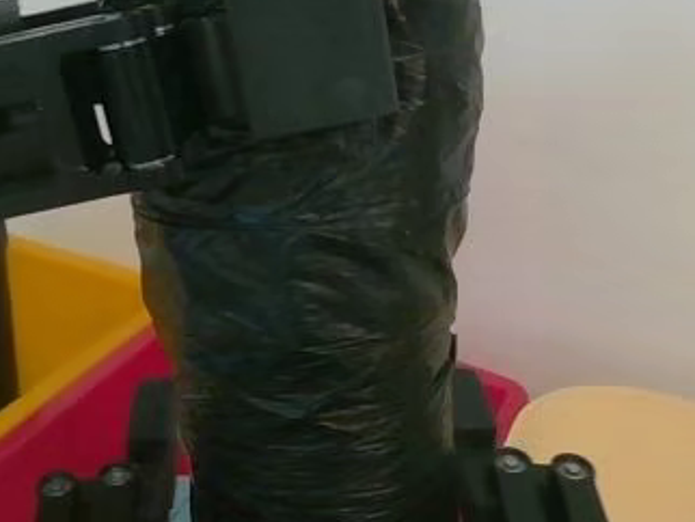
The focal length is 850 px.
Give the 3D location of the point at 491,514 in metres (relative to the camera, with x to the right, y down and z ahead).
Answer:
(0.024, 0.042, 0.147)

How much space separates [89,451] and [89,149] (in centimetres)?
30.7

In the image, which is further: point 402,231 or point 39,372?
point 39,372

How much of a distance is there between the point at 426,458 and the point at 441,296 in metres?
0.027

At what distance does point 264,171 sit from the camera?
11.2 centimetres

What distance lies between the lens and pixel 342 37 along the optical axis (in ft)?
0.339

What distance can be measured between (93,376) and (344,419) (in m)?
0.270

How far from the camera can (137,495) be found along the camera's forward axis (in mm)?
143

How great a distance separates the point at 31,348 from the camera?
19.31 inches

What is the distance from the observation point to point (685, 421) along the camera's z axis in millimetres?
385

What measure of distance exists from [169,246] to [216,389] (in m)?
0.024

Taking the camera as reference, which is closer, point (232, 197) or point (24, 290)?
point (232, 197)

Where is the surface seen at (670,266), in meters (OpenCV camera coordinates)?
(0.155, 0.002, 0.425)

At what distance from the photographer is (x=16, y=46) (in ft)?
0.328

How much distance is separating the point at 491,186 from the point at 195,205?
335mm

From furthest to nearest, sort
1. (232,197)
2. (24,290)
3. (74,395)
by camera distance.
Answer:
(24,290)
(74,395)
(232,197)

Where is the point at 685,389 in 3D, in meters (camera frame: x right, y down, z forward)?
(0.168, 0.064, 0.443)

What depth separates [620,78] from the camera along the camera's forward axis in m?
0.398

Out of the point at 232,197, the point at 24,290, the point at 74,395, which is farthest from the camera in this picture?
the point at 24,290

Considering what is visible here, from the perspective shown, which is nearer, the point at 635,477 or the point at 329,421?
the point at 329,421

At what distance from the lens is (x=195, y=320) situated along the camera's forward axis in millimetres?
127

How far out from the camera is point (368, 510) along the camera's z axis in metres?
0.136
